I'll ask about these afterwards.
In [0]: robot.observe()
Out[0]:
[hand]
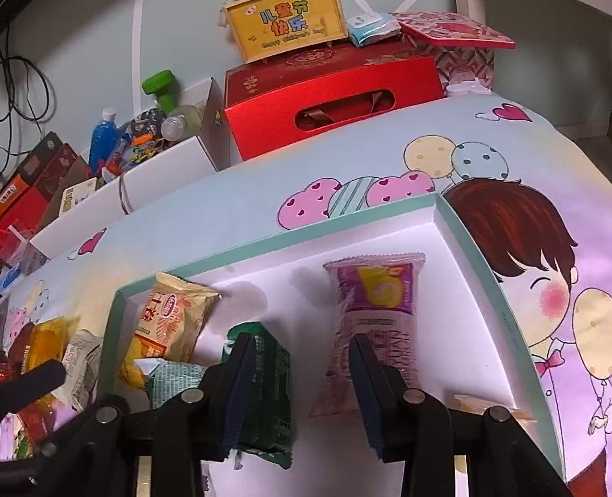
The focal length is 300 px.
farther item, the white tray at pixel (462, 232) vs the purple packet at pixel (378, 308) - The white tray
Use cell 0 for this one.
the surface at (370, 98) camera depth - 15 inches
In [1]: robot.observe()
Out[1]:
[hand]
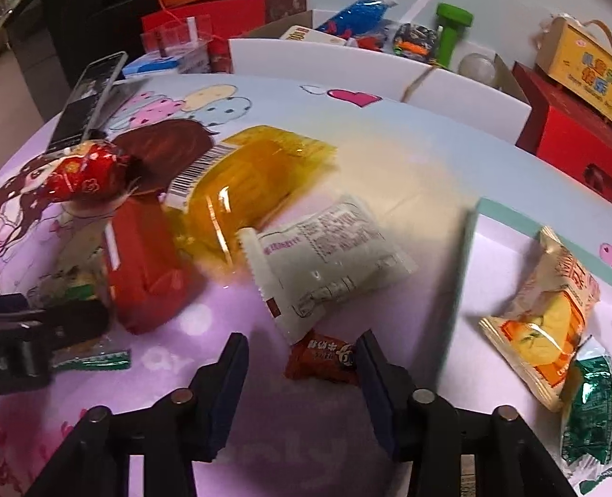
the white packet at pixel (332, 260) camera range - 6 inches
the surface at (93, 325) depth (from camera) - 4 inches
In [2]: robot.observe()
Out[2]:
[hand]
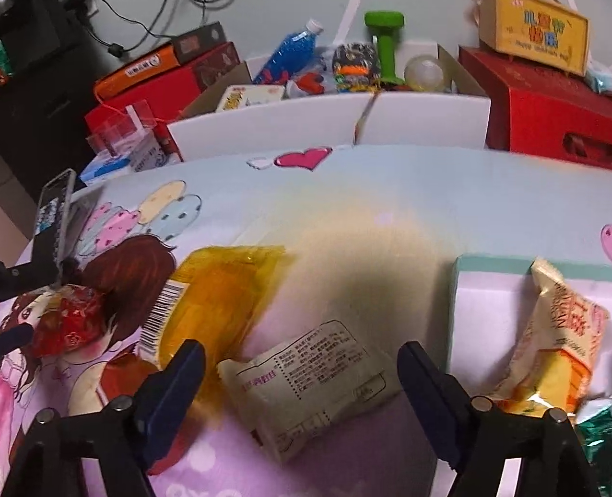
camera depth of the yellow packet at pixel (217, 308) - 6 inches
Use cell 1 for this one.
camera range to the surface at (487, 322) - 5 inches
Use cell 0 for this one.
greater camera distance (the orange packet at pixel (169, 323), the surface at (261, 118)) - The surface at (261, 118)
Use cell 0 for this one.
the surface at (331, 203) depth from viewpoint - 10 inches
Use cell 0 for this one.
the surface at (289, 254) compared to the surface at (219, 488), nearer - The surface at (219, 488)
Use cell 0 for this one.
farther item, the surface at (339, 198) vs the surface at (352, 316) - The surface at (339, 198)
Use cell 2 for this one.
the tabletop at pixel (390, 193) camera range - 9 inches
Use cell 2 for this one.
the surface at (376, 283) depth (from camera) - 7 inches
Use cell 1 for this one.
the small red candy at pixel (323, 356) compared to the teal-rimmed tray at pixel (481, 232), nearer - The small red candy
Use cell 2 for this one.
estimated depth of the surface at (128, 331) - 7 inches
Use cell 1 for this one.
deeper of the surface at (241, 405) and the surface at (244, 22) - The surface at (244, 22)
